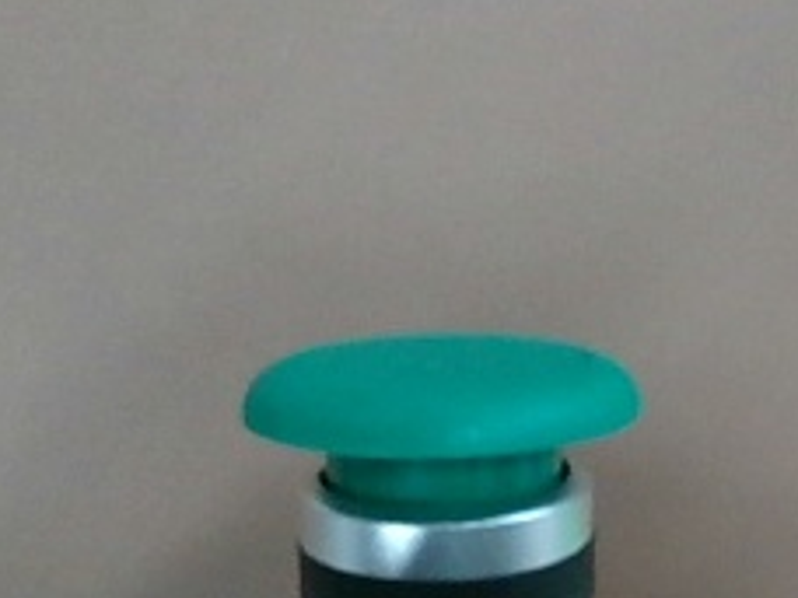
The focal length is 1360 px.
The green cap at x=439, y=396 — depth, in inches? 5.4 in.
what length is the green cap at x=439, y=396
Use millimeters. 39 mm.
